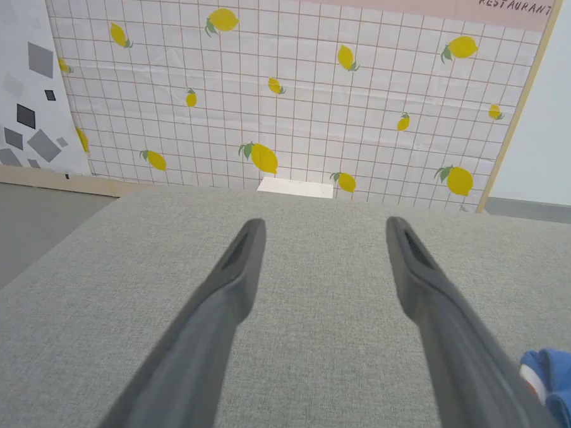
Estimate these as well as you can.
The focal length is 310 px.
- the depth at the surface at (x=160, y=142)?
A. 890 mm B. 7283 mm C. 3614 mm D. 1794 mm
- A
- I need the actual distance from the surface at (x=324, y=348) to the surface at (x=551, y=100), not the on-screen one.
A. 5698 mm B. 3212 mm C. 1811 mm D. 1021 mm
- D
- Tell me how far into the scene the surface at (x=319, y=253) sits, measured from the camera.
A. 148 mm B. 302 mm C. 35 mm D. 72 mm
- B
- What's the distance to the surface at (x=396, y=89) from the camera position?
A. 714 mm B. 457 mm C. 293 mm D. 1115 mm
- A
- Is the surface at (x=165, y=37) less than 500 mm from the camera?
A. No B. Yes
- A
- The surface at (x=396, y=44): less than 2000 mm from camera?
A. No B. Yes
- B
